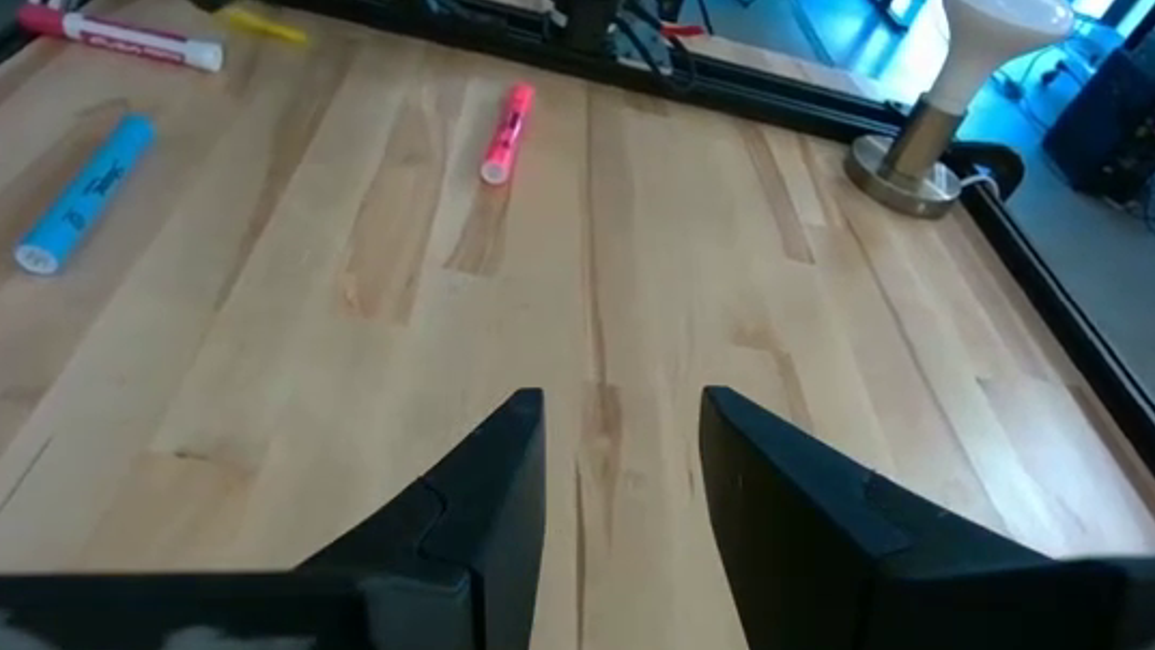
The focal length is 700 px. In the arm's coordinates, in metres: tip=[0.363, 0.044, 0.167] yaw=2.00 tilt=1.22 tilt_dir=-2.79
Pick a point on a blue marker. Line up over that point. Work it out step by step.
Blue marker: at (50, 242)
Spot straight below the gripper: below the image
Gap right in the image ≈ -0.219 m
Gap up in the image ≈ 0.185 m
Image right, in the arm's axes = (cos(yaw), sin(yaw)) = (cos(2.00), sin(2.00)) = (-0.416, 0.909)
Image up, in the arm's axes = (-sin(yaw), cos(yaw)) = (-0.909, -0.416)
Move = gap right × image right + gap up × image up = -0.219 × (-0.416, 0.909) + 0.185 × (-0.909, -0.416) = (-0.077, -0.276) m
New position = tip + move = (0.363, 0.044) + (-0.077, -0.276) = (0.286, -0.232) m
Length of the move = √((-0.077)² + (-0.276)²) = 0.287 m
Lined up before the move (within 0.02 m)? 0.287 ≥ 0.02, so no
